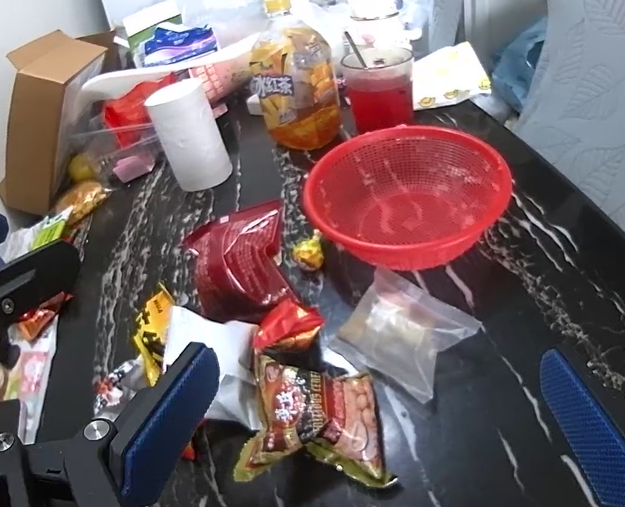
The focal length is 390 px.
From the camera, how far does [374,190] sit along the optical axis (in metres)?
0.398

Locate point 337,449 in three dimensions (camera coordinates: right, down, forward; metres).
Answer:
(0.010, 0.110, 0.199)

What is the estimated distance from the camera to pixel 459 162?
361mm

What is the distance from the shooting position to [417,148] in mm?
381

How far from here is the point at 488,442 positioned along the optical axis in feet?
0.685

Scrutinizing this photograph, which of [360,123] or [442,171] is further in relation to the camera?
[360,123]

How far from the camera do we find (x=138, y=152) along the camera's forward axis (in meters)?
0.544

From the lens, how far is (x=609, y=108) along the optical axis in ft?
1.476

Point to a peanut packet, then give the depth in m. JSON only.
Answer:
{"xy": [319, 414], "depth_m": 0.198}

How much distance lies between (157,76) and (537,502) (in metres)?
0.707

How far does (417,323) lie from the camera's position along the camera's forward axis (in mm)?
238

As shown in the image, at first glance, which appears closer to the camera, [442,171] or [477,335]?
[477,335]

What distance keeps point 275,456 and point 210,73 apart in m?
0.627

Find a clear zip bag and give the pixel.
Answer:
(408, 325)

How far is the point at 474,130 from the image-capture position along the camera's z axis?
0.451 meters

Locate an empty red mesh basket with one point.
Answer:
(408, 193)

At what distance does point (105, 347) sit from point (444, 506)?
12.62 inches

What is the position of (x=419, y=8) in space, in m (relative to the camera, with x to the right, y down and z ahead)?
(0.177, -0.442, 0.583)

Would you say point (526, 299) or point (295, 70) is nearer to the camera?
point (526, 299)

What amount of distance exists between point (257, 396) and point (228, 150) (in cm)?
41.1
